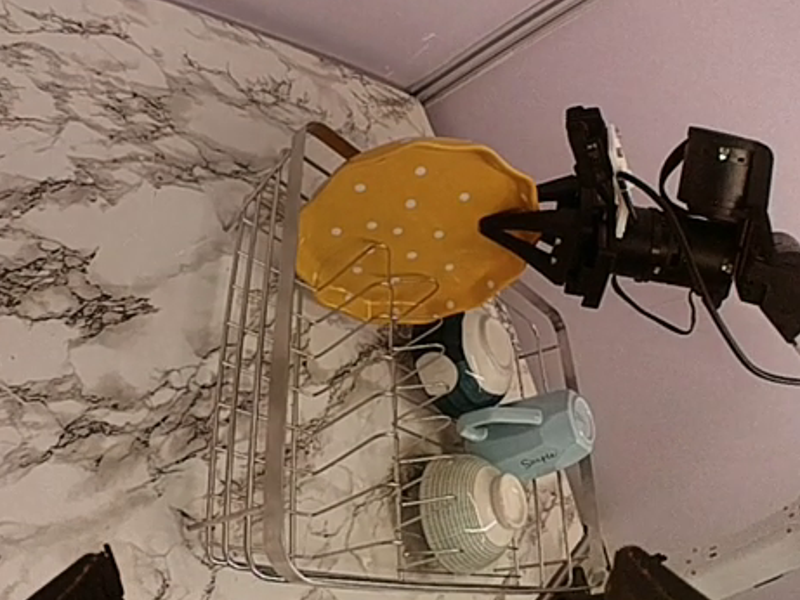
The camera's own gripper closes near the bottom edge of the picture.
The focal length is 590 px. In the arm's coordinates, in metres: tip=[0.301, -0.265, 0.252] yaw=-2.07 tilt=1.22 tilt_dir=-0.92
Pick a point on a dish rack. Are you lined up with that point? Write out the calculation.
Dish rack: at (328, 430)
Going straight down, the gripper lands at: (3, 587)
Offset right in the image ~ 0.227 m
Offset up in the image ~ 0.156 m
Image right, in the arm's axes = (cos(yaw), sin(yaw)) = (cos(-2.07), sin(-2.07)) = (-0.479, -0.878)
Image up, in the arm's axes = (-sin(yaw), cos(yaw)) = (0.878, -0.479)
Move = offset right * image right + offset up * image up = 0.227 * (-0.479, -0.878) + 0.156 * (0.878, -0.479) = (0.028, -0.274) m
Goal = tip + move = (0.301, -0.265) + (0.028, -0.274) = (0.329, -0.539) m
Distance to move = sqrt(0.028**2 + (-0.274)**2) = 0.275 m
Lined up (within 0.02 m)? 0.275 >= 0.02, so no
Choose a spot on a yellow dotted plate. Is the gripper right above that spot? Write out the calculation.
Yellow dotted plate: at (393, 248)
Going straight down, the gripper lands at: (3, 587)
Offset right in the image ~ 0.206 m
Offset up in the image ~ 0.278 m
Image right, in the arm's axes = (cos(yaw), sin(yaw)) = (cos(-2.07), sin(-2.07)) = (-0.479, -0.878)
Image up, in the arm's axes = (-sin(yaw), cos(yaw)) = (0.878, -0.479)
Move = offset right * image right + offset up * image up = 0.206 * (-0.479, -0.878) + 0.278 * (0.878, -0.479) = (0.145, -0.314) m
Goal = tip + move = (0.301, -0.265) + (0.145, -0.314) = (0.446, -0.579) m
Distance to move = sqrt(0.145**2 + (-0.314)**2) = 0.346 m
Lined up (within 0.02 m)? 0.346 >= 0.02, so no
